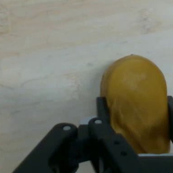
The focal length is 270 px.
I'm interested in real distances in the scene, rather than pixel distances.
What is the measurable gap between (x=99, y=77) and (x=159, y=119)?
0.273 feet

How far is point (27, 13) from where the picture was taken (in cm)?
25.7

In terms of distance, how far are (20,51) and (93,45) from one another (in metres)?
0.067

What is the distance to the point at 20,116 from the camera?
9.42 inches

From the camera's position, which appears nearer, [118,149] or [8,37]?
[118,149]

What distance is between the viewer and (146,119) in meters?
0.171

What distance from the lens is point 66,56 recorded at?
24.7 cm

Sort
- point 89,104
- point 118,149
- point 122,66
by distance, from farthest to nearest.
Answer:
point 89,104 > point 122,66 > point 118,149

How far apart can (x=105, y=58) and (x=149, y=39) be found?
1.72 inches

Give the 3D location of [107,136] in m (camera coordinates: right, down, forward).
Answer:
(0.009, 0.023, 0.127)

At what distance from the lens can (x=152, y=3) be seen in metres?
0.252

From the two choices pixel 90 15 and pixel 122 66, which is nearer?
pixel 122 66

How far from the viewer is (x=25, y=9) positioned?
0.845 ft

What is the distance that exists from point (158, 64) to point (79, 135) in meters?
0.124

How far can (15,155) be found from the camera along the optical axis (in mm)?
233

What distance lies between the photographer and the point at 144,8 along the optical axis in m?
0.252

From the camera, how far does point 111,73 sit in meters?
0.191

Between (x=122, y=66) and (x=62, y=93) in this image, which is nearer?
(x=122, y=66)

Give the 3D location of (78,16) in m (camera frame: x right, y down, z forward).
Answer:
(-0.008, -0.065, 0.254)

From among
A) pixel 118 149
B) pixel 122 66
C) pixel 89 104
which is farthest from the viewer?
pixel 89 104

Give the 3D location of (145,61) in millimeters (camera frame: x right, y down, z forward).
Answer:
(41, -17, 191)

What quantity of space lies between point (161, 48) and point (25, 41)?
0.124 meters

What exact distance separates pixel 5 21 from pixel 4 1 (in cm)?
2.1
